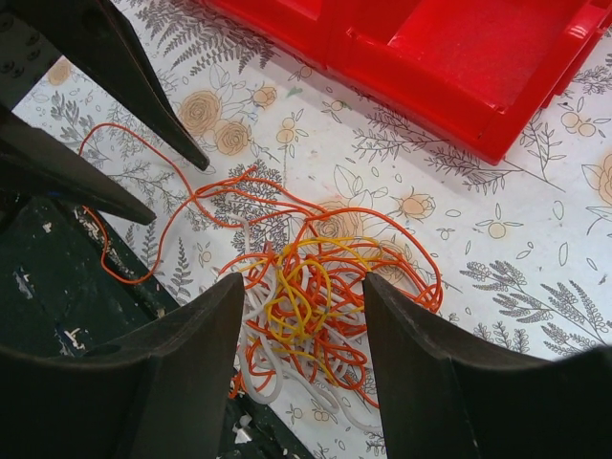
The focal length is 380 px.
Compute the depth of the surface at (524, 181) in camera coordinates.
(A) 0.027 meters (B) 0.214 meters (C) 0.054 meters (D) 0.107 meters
B
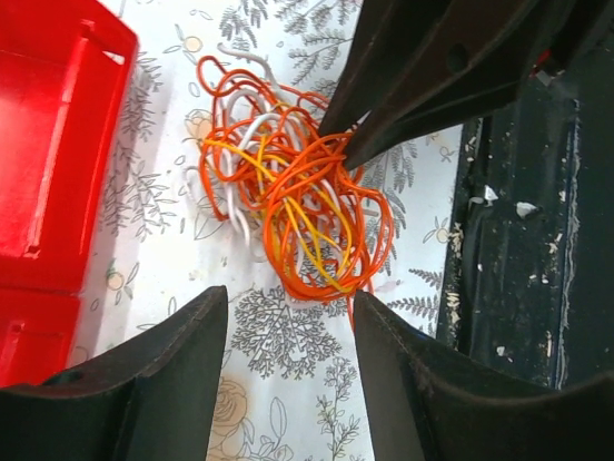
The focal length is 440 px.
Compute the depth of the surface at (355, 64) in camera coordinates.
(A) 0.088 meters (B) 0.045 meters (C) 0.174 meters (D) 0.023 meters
C
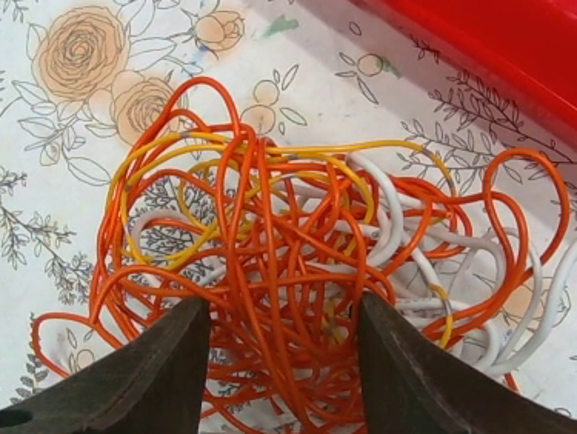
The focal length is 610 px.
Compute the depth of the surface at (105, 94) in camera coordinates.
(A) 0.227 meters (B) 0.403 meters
A
